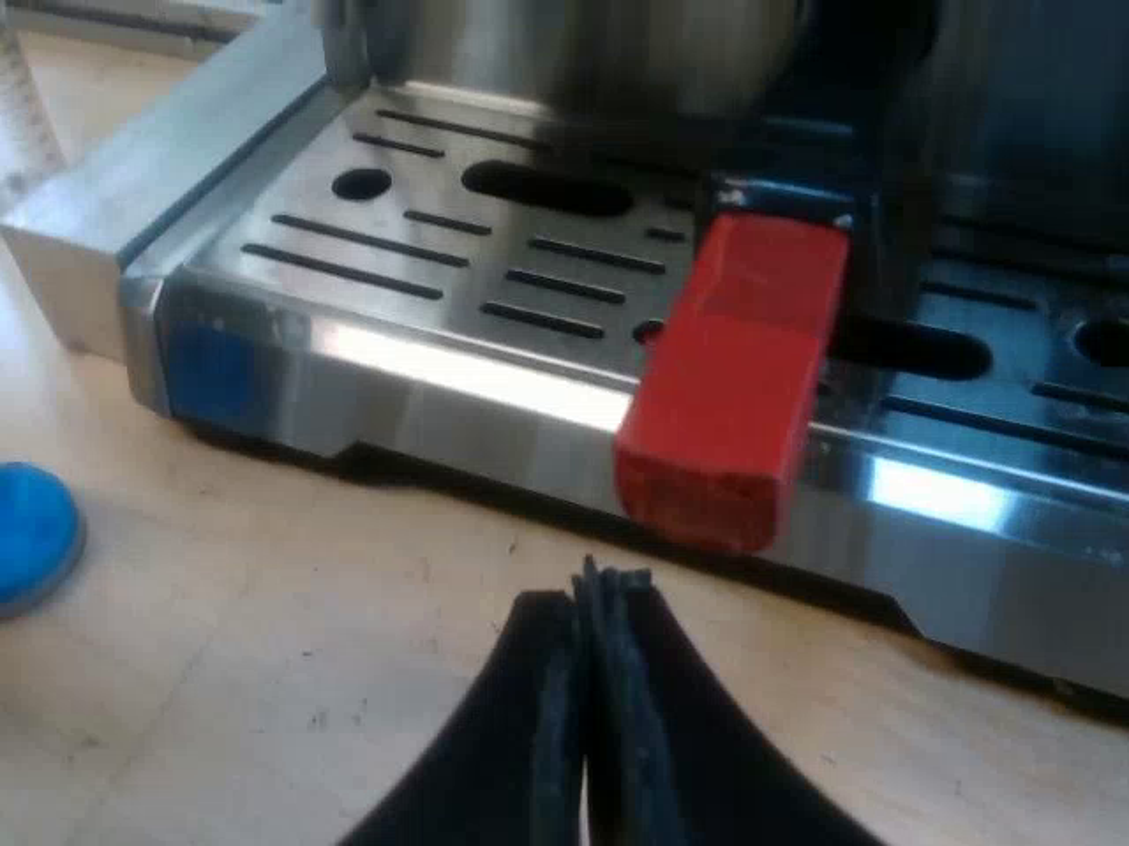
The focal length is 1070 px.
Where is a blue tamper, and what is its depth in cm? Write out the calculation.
Pixel: (27, 529)
Opposite edges: (43, 469), (43, 600)
Span in the image = 600 - 469 = 131 px
True span ≈ 3.7 cm
Depth = focal length × true span / span in the image = 1070 × 3.7 / 131 = 30.2 cm
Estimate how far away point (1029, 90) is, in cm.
30.2
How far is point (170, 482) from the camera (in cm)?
33.2
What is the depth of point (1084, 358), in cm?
26.9
